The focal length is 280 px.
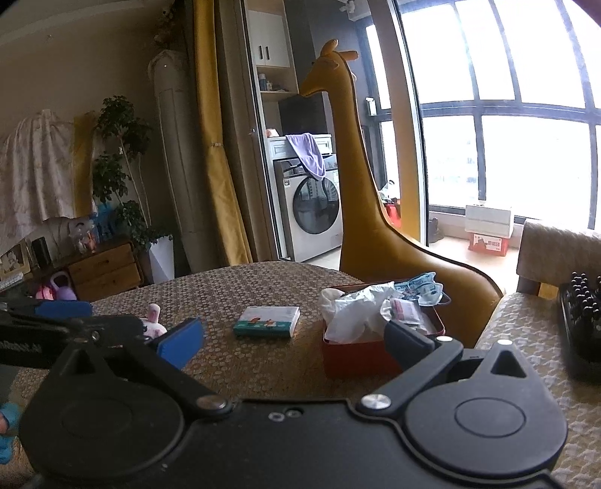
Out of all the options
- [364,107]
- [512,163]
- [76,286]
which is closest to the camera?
[76,286]

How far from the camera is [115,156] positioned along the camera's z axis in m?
1.599

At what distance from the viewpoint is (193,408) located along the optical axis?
5.2 cm

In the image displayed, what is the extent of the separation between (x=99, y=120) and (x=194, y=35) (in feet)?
2.884

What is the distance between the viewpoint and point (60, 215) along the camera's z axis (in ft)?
4.759

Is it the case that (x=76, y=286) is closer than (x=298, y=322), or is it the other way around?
(x=298, y=322)

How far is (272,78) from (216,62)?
916 mm

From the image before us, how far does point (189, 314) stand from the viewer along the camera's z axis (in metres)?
0.632

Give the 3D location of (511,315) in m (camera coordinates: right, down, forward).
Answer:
(0.487, 0.134, 0.484)

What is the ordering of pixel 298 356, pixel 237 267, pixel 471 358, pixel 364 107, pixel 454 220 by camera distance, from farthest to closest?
pixel 364 107, pixel 454 220, pixel 237 267, pixel 298 356, pixel 471 358

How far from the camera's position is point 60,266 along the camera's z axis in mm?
1432

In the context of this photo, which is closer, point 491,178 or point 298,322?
point 298,322

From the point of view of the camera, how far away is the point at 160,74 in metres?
1.528

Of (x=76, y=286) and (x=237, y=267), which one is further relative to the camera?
(x=76, y=286)

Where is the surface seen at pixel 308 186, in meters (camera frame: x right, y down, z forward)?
(0.097, -0.537, 2.121)

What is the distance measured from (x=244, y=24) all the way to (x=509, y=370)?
213.3cm

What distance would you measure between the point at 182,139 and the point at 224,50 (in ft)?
2.267

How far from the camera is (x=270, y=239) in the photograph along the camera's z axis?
1.960m

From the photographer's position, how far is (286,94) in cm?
235.3

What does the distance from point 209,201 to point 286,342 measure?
5.321 ft

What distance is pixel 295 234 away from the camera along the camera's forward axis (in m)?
2.140

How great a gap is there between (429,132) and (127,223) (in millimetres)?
2690

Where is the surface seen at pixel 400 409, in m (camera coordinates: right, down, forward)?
(0.024, 0.035, 0.054)
